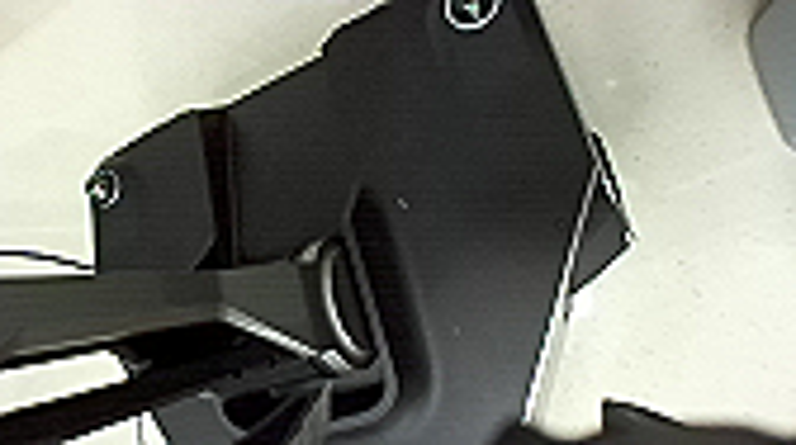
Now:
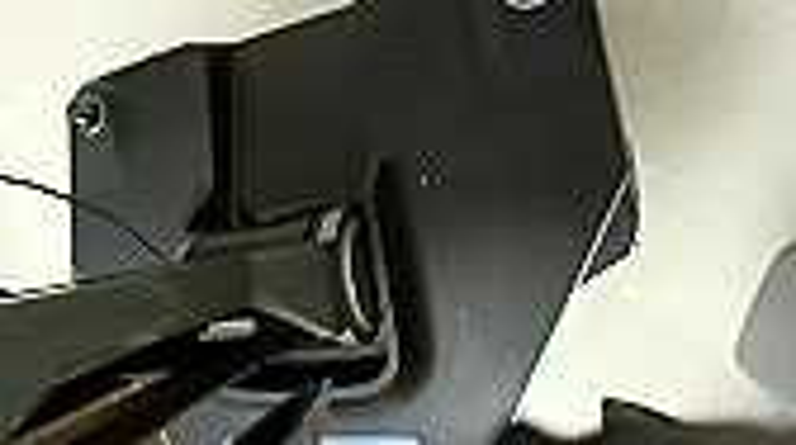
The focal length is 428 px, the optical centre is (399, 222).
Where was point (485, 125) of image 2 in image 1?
[452, 142]
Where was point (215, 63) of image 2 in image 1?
[209, 126]
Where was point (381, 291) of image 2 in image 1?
[370, 316]
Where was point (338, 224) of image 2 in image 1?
[318, 250]
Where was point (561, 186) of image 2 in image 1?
[533, 190]
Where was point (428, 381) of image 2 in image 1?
[430, 403]
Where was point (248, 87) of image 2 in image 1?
[241, 143]
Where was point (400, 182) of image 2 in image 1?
[378, 207]
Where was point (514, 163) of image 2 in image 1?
[484, 174]
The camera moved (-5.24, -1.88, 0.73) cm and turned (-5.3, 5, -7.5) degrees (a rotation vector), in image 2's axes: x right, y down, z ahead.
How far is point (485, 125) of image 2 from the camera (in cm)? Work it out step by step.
Match in image 1: (452, 142)
Lens distortion: small
Corrected for the turn = (452, 142) rotated by (5.3, -5, 7.5) degrees = (428, 106)
Parallax in x = 428 − 485 = -57 px
Pixels from centre = 428 − 399 = 29 px
Depth = (focal length × move right − pixels from centre × move ahead) / parallax = (428 × (-5.24) − 29 × 0.73) / (-57) = (-2242.72 − 21.17) / (-57) = -2263.89 / (-57) = 39.7 cm
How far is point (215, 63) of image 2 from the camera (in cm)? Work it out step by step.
Match in image 1: (209, 126)
Lens distortion: small
Corrected for the turn = (209, 126) rotated by (5.3, -5, 7.5) degrees = (174, 50)
Parallax in x = 174 − 215 = -41 px
Pixels from centre = 174 − 399 = -225 px
Depth = (focal length × move right − pixels from centre × move ahead) / parallax = (428 × (-5.24) − (-225) × 0.73) / (-41) = (-2242.72 − (-164.25)) / (-41) = -2078.47 / (-41) = 50.7 cm
